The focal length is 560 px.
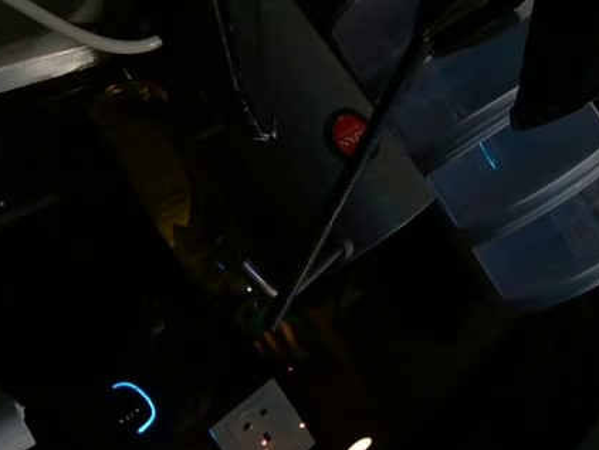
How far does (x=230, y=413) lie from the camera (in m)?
0.576

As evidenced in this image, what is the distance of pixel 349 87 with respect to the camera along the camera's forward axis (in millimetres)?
487

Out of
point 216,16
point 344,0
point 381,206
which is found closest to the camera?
point 216,16

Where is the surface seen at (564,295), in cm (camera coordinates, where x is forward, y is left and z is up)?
(60.7, -29.6, -8.0)

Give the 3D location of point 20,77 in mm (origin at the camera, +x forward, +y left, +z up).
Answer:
(473, 228, 122)

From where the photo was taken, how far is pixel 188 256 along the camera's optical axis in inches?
21.43

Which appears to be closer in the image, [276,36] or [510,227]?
[276,36]

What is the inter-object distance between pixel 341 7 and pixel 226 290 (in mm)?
329

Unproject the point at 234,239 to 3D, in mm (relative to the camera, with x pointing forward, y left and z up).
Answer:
(564, 62, -14)

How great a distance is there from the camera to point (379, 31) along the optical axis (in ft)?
2.041

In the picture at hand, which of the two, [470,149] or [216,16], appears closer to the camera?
[216,16]

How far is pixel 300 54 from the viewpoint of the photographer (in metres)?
0.471

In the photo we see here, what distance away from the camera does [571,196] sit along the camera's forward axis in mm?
603

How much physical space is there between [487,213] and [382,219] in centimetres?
22.4

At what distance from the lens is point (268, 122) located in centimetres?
10.1

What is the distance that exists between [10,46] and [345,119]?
27.0 centimetres

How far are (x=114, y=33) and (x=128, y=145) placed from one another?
104mm

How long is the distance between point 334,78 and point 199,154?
6.90 inches

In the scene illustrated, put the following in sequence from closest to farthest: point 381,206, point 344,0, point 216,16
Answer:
point 216,16
point 381,206
point 344,0

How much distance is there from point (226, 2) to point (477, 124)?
54.3 centimetres

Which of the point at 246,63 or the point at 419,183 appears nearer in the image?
the point at 246,63

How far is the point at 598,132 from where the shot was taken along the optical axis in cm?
62.5

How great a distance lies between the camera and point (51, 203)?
1.801ft
